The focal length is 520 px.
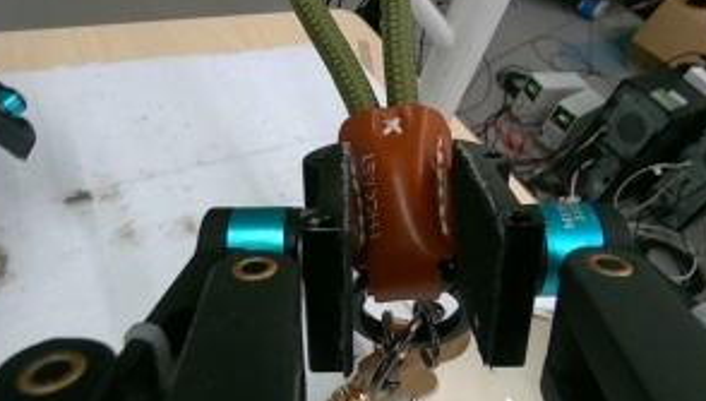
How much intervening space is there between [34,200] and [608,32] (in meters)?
2.74

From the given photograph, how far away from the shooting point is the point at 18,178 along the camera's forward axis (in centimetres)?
33.8

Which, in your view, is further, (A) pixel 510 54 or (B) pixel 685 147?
(A) pixel 510 54

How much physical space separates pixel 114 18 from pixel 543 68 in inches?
61.54

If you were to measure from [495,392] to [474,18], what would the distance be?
0.591ft

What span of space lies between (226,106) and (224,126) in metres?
0.03

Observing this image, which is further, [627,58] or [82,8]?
[627,58]

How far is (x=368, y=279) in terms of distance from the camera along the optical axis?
112 millimetres

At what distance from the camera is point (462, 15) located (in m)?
0.21

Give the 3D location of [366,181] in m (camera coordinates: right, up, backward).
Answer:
(0.003, 0.004, -0.114)

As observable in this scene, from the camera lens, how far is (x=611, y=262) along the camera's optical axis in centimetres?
7.5

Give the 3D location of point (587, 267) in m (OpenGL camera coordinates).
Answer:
(0.033, -0.010, -0.073)

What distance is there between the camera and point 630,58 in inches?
92.73

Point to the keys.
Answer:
[380, 380]

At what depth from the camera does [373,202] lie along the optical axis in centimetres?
11.1

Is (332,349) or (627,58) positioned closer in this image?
(332,349)

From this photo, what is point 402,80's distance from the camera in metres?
0.13

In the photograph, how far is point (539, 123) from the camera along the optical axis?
1740 millimetres
